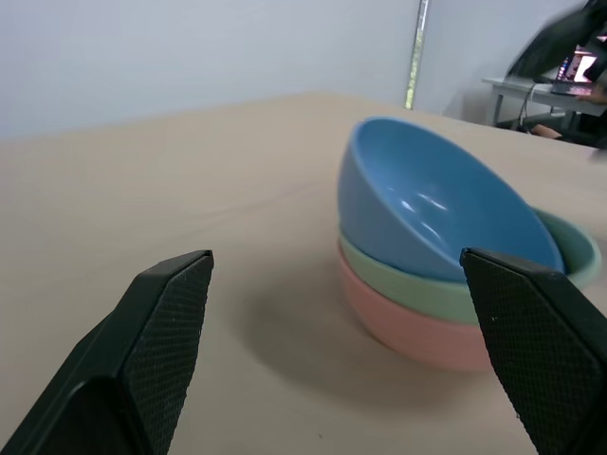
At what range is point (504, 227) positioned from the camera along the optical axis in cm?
22.9

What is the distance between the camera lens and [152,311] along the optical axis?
2.60 inches

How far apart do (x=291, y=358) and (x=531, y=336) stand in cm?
16.0

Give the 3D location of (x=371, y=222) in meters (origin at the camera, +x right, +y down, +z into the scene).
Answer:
(0.032, -0.003, 0.179)

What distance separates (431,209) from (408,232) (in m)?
0.095

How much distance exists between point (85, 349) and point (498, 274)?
0.083m

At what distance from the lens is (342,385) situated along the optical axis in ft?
0.650

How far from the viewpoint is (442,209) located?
24.6 cm

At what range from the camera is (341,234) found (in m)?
0.214

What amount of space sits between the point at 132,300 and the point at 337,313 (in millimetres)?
189

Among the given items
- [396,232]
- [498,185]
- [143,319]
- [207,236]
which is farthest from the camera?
[207,236]

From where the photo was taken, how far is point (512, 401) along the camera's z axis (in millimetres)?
78

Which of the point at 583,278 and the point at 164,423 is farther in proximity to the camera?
the point at 583,278

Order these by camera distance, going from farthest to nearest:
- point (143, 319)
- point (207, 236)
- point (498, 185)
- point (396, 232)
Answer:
point (207, 236) > point (498, 185) > point (396, 232) > point (143, 319)

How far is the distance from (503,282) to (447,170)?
179 millimetres

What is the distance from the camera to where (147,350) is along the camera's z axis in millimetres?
63

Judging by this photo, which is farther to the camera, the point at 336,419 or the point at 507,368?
the point at 336,419

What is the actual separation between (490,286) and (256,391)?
0.146 meters

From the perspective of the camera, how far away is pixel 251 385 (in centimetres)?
19.8

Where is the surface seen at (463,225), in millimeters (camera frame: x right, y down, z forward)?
(103, -3, 241)

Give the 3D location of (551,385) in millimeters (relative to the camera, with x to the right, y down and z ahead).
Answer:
(44, 28, 66)

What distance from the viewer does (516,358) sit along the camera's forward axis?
0.076m

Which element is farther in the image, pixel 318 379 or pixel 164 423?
pixel 318 379
